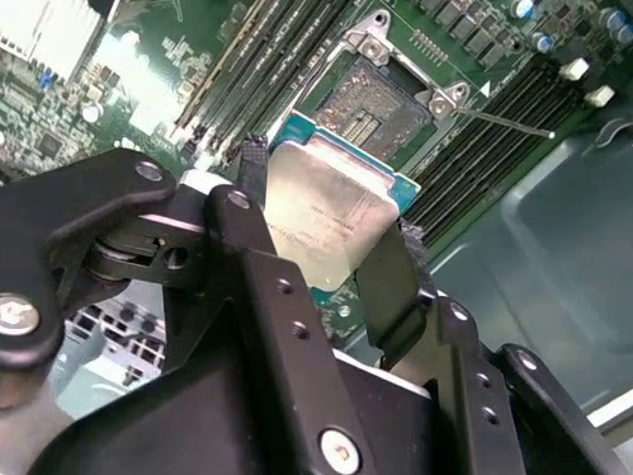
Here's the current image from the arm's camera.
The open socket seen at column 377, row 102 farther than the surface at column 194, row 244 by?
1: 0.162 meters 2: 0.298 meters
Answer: 1
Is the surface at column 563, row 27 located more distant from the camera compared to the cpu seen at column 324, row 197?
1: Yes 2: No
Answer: 1
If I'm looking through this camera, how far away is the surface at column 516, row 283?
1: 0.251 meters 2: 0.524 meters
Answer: 1
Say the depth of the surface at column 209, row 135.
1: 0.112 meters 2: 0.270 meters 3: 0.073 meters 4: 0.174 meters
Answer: 2
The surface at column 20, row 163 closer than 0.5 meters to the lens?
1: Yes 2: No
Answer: 1
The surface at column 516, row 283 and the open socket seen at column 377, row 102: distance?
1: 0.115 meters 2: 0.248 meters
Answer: 1
